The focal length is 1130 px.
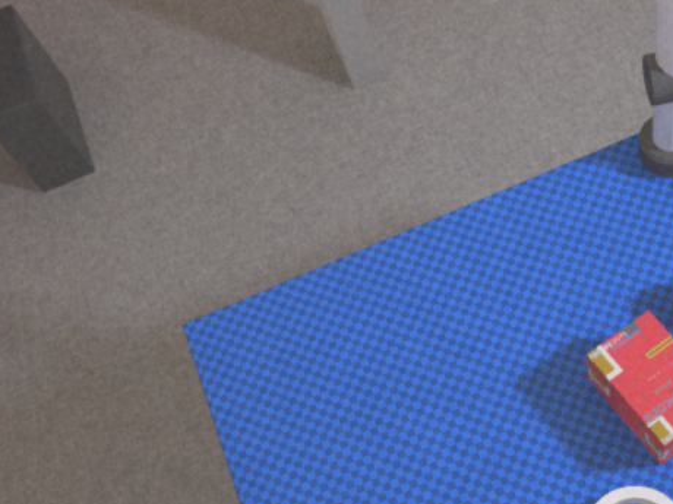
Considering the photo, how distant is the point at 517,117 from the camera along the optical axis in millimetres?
2395

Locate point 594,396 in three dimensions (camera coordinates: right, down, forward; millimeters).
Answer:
(265, 149, 1136)

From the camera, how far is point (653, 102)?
3.667 ft

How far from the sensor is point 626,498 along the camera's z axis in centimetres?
105.8

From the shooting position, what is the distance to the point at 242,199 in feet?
8.042

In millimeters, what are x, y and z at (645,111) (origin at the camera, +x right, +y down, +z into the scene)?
(648, -295, 2333)

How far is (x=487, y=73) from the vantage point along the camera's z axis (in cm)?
246.4

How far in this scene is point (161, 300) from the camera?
2379 millimetres

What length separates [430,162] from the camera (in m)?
2.390

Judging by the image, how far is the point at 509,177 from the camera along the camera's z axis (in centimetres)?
233.2

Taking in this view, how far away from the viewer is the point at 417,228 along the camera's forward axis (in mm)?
1273
